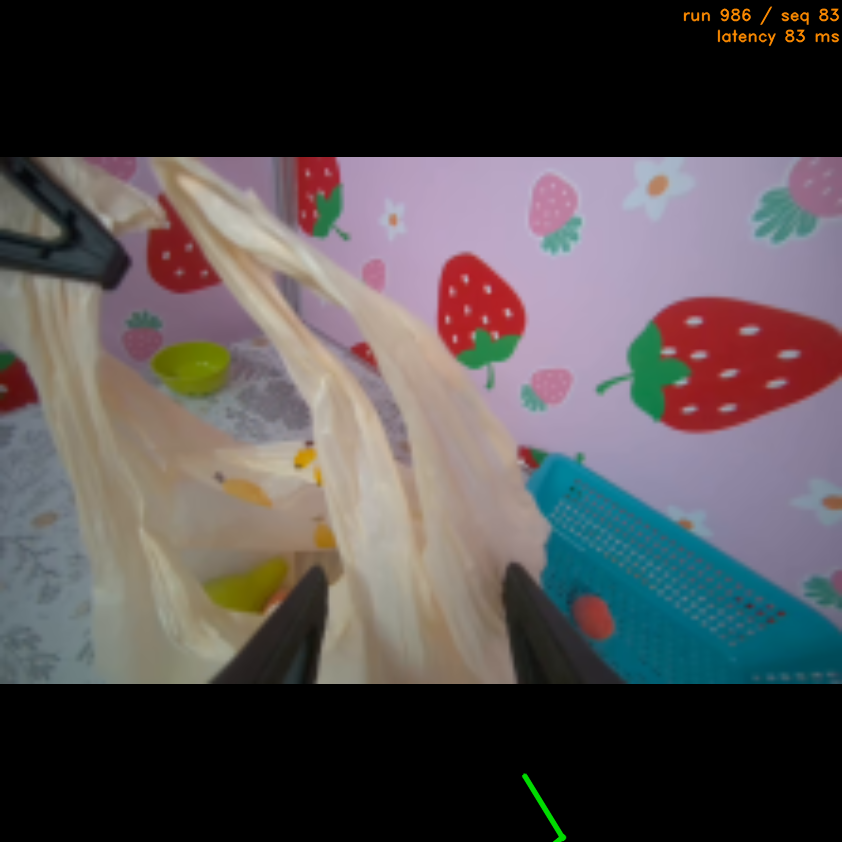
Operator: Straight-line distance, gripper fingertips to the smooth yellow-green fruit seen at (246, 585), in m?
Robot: Approx. 0.273 m.
